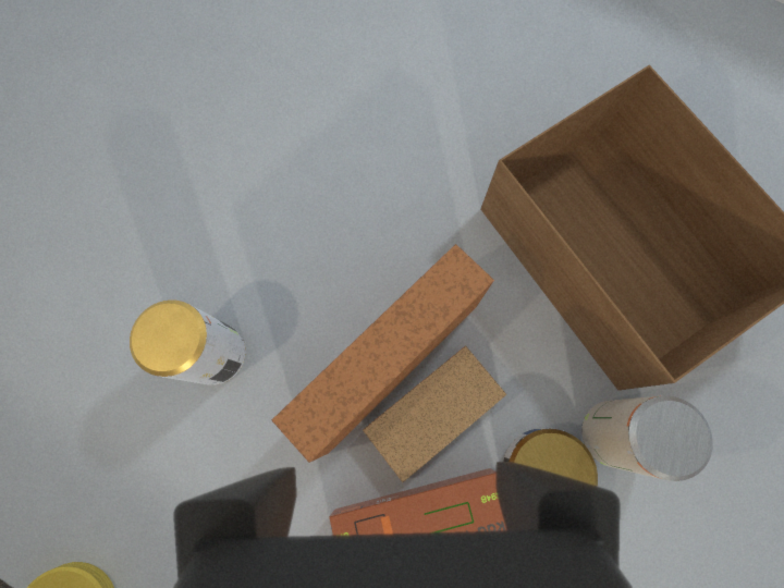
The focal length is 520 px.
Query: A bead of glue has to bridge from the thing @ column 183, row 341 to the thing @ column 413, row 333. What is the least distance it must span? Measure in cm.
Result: 8.1
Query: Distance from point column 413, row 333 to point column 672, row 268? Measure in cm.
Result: 32.1
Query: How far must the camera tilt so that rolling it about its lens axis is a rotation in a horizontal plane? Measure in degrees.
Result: 13
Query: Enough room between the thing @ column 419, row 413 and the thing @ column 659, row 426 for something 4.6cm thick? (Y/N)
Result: Y
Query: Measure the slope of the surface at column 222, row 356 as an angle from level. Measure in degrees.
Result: 90
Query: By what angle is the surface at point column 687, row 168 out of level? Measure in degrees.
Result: 90
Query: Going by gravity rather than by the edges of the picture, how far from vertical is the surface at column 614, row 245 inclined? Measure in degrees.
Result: 90
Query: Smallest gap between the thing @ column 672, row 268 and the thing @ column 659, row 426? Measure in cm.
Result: 1.1
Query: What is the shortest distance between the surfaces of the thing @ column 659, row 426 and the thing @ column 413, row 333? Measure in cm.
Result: 15.5
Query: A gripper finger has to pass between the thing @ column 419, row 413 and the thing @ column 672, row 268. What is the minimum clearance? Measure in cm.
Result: 10.4
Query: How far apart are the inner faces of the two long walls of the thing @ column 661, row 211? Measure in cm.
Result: 17.5
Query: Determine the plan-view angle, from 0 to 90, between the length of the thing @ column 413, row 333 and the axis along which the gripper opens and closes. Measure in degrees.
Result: 43
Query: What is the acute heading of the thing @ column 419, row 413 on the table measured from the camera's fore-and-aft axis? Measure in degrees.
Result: 56
